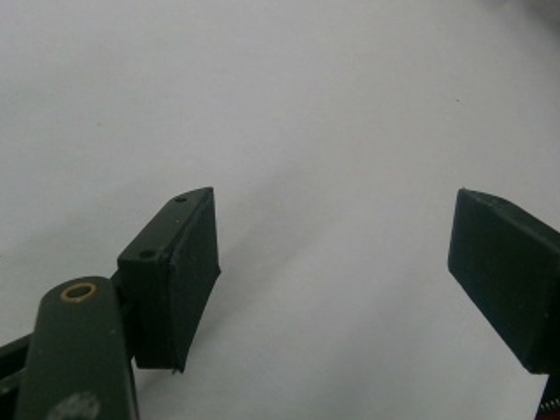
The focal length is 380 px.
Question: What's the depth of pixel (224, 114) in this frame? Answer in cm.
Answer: roughly 16.4 cm

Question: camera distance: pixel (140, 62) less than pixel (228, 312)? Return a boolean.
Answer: false

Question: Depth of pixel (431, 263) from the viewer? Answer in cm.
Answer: roughly 17.0 cm

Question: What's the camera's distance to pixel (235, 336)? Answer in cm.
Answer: roughly 13.1 cm

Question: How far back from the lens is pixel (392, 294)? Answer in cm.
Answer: roughly 15.7 cm

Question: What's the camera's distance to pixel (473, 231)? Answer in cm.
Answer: roughly 9.3 cm

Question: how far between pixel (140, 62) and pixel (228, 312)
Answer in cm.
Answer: roughly 10.9 cm

